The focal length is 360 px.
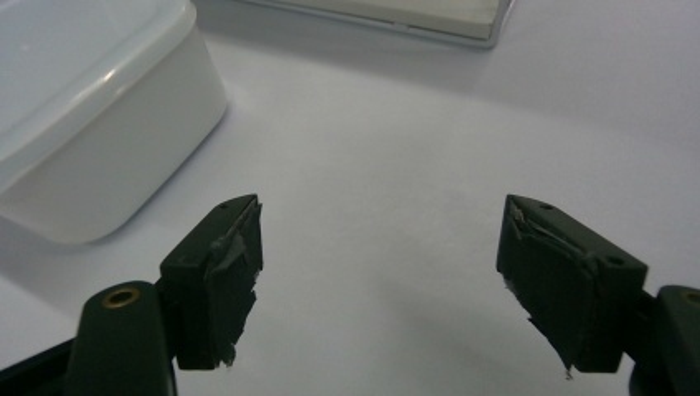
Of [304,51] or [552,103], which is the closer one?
[552,103]

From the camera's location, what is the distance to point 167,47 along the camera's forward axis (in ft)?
0.498

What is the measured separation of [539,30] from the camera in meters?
0.221

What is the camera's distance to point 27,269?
0.169 meters

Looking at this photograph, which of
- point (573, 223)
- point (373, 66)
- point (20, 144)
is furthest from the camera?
point (373, 66)

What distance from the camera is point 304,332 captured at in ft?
0.463

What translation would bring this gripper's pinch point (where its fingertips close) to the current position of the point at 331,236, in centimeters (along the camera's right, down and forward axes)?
(-1.7, 1.1, 5.0)

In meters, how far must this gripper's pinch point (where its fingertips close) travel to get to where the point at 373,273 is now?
0.046

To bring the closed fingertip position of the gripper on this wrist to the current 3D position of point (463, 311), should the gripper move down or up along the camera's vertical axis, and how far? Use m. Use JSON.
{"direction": "down", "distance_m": 0.038}

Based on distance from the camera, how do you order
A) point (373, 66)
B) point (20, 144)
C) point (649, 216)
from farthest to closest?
point (373, 66) > point (649, 216) > point (20, 144)

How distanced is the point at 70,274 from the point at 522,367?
0.196m

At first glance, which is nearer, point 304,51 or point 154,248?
point 154,248

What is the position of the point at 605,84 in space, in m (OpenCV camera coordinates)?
(0.138, -0.061, 0.193)

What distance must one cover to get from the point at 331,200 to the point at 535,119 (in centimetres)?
11.4

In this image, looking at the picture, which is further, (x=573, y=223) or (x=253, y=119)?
(x=253, y=119)

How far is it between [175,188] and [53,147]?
61mm

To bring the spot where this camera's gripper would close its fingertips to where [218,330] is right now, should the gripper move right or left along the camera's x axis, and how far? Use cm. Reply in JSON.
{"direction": "left", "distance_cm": 3.4}

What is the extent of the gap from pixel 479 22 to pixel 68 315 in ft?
0.837

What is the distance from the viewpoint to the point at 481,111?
19.2 centimetres

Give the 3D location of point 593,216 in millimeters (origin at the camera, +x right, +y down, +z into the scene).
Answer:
(106, 8, 154)

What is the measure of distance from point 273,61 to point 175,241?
13.1 cm

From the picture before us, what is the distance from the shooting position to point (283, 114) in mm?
206

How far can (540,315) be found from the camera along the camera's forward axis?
0.081m

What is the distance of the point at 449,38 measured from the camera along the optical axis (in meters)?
0.220

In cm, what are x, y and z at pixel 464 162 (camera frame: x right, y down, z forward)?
(5.7, -1.7, 17.6)

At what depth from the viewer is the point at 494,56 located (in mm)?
213

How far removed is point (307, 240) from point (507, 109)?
12.6 centimetres
